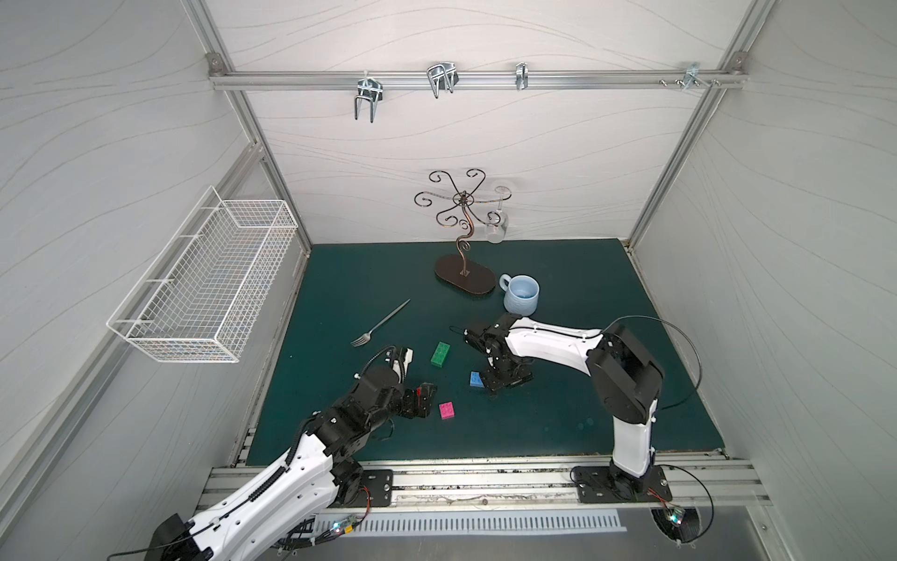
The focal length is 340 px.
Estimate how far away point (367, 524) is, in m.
0.714
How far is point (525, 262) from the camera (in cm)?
118.9
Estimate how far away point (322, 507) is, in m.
0.599
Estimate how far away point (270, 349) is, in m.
1.022
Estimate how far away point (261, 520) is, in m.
0.474
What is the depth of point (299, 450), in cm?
53.3
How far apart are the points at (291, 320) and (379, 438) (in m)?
0.527
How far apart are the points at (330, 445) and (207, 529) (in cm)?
16.8
